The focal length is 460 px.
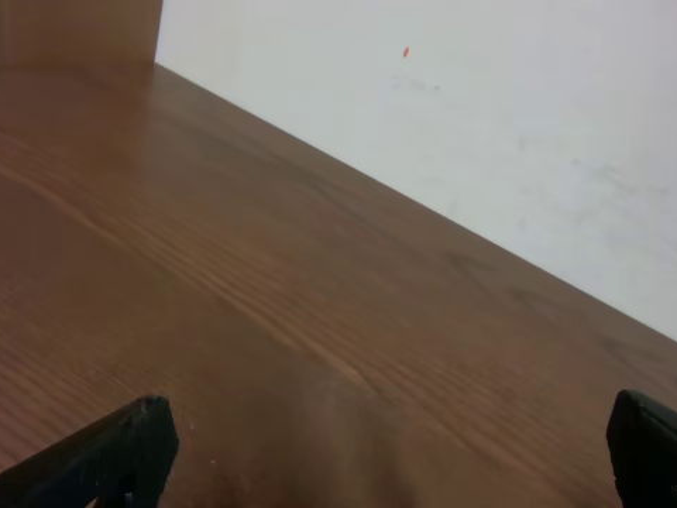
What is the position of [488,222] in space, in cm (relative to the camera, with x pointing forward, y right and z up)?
(58.6, 19.8, 4.2)

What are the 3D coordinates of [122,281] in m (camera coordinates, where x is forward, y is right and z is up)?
(0.325, -0.146, -0.019)

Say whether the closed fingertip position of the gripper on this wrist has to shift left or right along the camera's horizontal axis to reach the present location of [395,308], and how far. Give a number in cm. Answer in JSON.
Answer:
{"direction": "right", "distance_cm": 4.3}

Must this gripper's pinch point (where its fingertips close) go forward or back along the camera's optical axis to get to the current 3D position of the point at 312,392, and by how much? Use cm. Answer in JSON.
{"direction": "forward", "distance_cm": 20.3}

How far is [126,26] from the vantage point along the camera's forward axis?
2.022ft

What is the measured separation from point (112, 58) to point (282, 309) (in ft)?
1.559

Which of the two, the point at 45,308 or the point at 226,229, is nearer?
the point at 45,308

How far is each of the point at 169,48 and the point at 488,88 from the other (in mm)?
448

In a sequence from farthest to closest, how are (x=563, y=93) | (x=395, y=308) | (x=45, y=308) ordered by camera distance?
1. (x=563, y=93)
2. (x=395, y=308)
3. (x=45, y=308)

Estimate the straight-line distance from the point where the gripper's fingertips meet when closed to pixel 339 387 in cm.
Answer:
22.1

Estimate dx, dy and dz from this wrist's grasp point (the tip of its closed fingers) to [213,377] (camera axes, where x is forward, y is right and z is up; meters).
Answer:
(0.190, -0.083, -0.041)

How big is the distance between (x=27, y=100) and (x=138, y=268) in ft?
0.886

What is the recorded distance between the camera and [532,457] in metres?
0.311

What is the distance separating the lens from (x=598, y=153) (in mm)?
499

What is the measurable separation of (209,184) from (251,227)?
0.251 feet

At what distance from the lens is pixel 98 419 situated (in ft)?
0.797

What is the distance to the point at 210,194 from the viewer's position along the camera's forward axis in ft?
1.486

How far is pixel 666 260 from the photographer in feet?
1.701

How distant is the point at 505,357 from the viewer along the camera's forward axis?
0.394 m

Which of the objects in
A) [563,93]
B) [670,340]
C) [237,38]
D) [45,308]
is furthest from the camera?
[237,38]

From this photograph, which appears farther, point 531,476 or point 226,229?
point 226,229

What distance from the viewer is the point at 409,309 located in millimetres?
406

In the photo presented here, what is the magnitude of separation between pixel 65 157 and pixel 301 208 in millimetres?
214

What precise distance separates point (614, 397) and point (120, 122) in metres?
0.568

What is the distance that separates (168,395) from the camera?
266 millimetres

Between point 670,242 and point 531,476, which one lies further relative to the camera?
point 670,242

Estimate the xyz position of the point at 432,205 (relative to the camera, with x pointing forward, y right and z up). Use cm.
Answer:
(60.6, 12.6, 6.5)
